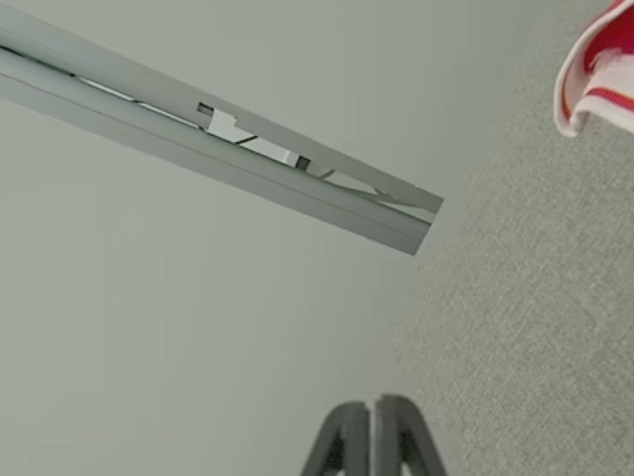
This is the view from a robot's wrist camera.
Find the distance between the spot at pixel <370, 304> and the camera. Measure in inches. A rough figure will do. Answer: 30 in.
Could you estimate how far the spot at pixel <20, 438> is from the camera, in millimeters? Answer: 769 mm.
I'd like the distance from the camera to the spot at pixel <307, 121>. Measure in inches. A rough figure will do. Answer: 28 in.
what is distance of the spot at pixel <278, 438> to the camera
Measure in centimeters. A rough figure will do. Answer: 79 cm.
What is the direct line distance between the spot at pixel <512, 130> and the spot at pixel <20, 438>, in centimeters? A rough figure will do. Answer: 63 cm.
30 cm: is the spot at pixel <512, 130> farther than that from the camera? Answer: Yep.
